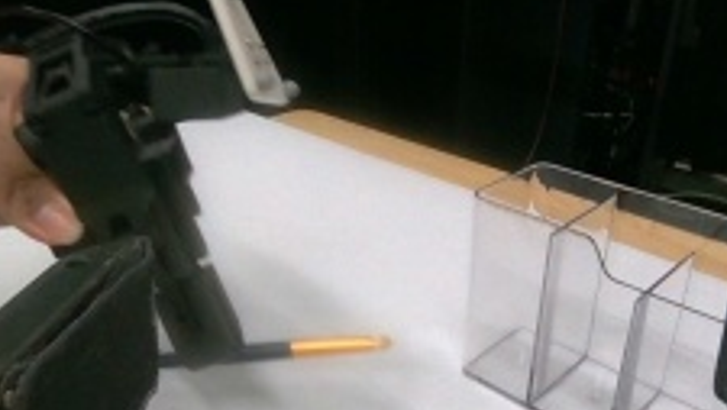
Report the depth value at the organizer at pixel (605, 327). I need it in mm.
295 mm

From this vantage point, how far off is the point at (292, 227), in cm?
51.9 cm

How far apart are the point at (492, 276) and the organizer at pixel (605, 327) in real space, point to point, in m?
0.059 m

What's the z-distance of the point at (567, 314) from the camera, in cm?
30.8 cm

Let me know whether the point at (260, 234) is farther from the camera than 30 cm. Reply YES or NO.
YES

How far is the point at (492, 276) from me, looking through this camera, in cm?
33.2 cm

